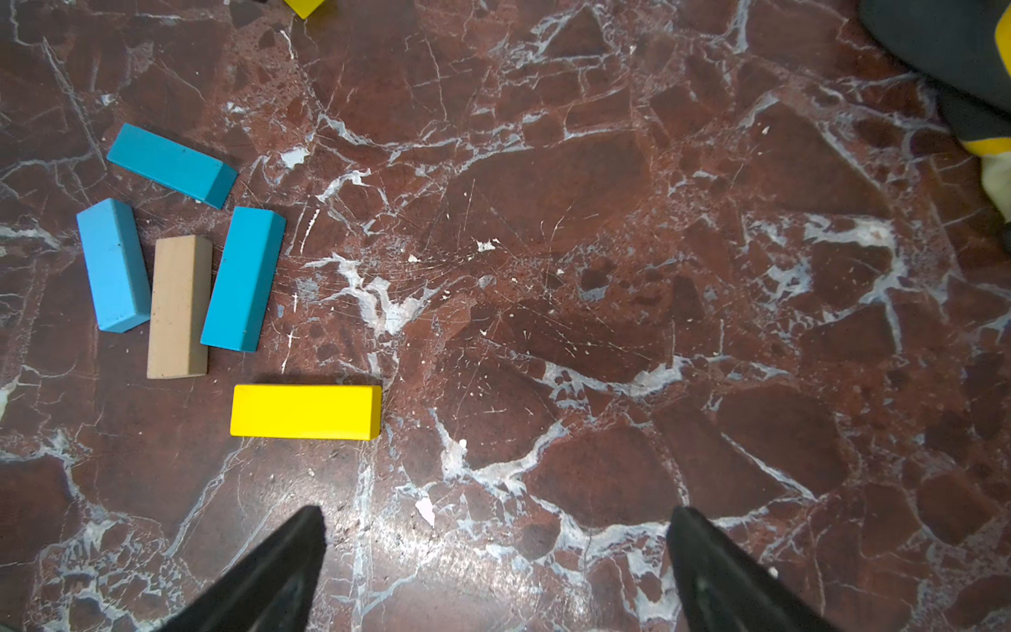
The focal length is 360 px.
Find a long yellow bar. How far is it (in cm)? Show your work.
Position in the image: (305, 412)
Opposite edges: (231, 410), (381, 412)
Span in the image = √((381 − 231)² + (412 − 410)²) = 150 px
Physical span ≈ 9.6 cm
Distance from the camera = focal length × physical span ÷ span in the image = 360 × 9.6 ÷ 150 = 23.0 cm
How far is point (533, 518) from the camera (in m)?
0.21
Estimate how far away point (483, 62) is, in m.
0.26
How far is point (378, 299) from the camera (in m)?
0.24
